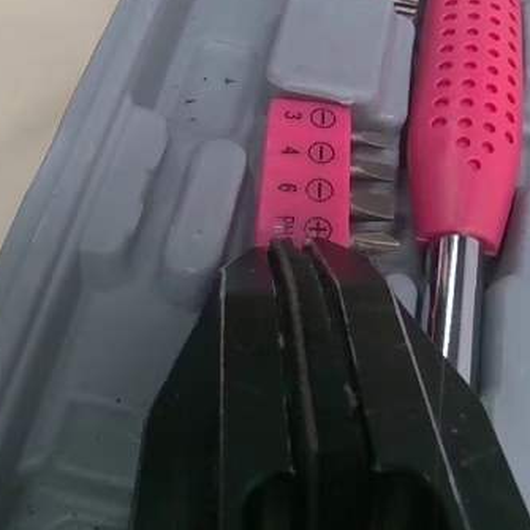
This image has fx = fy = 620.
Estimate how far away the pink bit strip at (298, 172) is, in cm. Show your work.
Physical size ~ 1.5 cm
Edges: (263, 172), (350, 172)
Size in the image = 350 - 263 = 87 px
Distance from the camera = focal length * physical size / size in the image = 620 * 1.5 / 87 = 10.7 cm
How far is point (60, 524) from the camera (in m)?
0.09
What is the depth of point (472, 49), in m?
0.12
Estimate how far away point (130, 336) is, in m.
0.10
